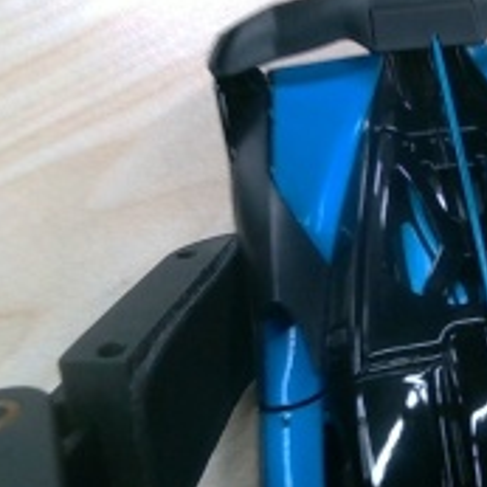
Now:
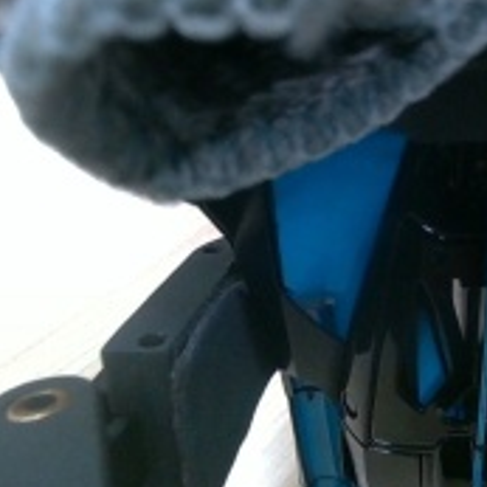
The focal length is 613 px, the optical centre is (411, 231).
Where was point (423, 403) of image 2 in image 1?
moved
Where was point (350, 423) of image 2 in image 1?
moved
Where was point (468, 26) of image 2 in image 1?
moved
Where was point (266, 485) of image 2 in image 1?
hidden
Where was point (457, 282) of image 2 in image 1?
moved
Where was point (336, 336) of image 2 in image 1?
moved
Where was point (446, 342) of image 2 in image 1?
moved
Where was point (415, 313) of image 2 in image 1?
moved
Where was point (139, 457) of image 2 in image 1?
on the gripper
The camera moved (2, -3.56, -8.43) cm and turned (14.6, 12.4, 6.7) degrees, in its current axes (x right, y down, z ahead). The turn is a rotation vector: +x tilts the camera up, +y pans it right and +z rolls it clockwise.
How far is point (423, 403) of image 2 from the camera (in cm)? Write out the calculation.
Same point in image 1: it moved, so can't triangulate
Estimated depth ~ 8.1 cm
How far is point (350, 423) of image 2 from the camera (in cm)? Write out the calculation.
Same point in image 1: it moved, so can't triangulate
Estimated depth ~ 8.4 cm
